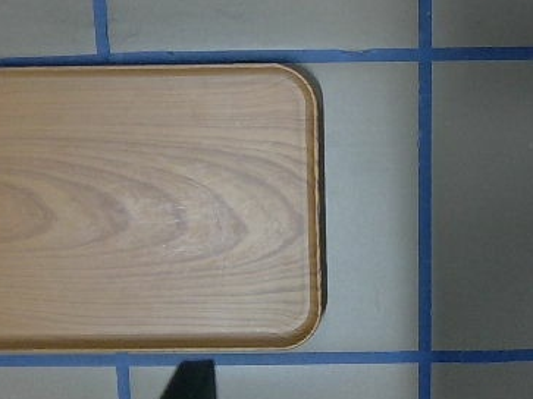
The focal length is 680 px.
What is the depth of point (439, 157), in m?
0.521
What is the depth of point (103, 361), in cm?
54.3
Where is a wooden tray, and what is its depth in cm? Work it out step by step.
Location: (106, 207)
Edges: (113, 68), (117, 348)
Size in pixels = sqrt((117 - 113)^2 + (348 - 68)^2) = 280 px
True size ≈ 22.3 cm
Depth = focal length * true size / size in pixels = 680 * 22.3 / 280 = 54.2 cm
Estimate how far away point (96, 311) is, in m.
0.536
